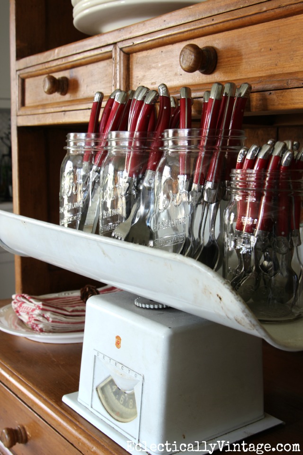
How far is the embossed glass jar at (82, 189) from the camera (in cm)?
78.7
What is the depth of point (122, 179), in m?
0.687
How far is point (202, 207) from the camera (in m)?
0.598
